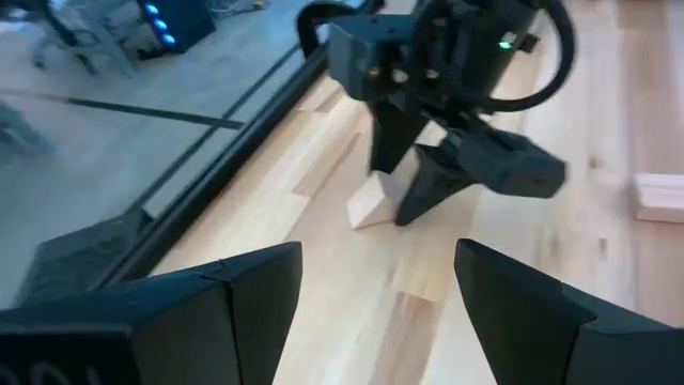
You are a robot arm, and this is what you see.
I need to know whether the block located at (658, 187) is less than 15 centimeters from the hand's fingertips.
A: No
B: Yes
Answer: A
